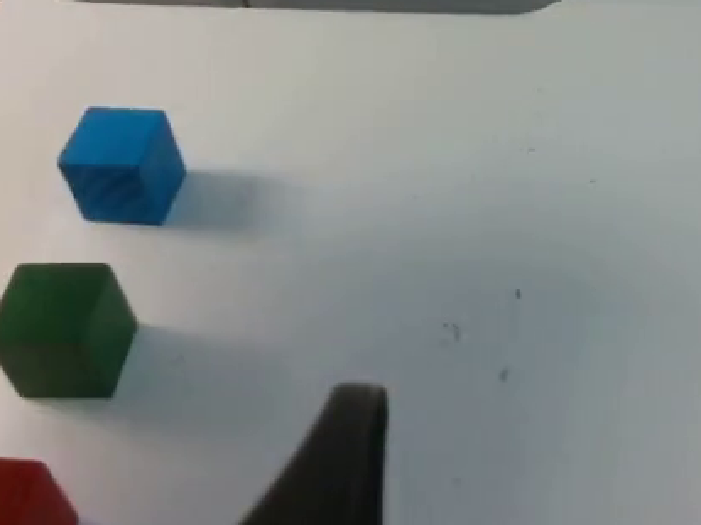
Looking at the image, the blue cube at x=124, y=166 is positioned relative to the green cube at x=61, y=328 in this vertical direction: up.
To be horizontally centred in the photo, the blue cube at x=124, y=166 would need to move right.
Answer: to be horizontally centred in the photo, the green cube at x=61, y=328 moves right.
